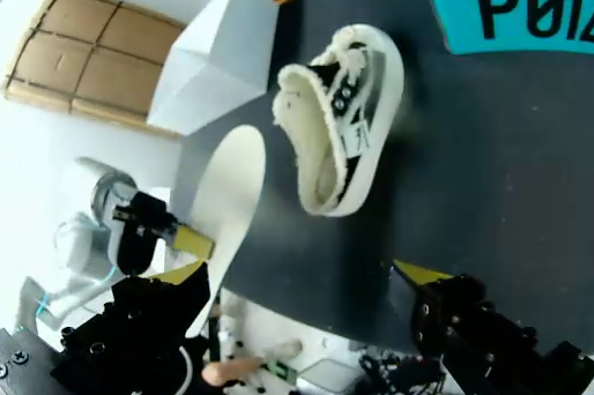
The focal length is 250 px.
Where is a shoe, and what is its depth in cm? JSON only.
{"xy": [340, 132], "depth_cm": 23.2}
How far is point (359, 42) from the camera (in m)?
0.26
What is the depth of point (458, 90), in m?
0.23
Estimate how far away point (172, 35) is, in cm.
125.6
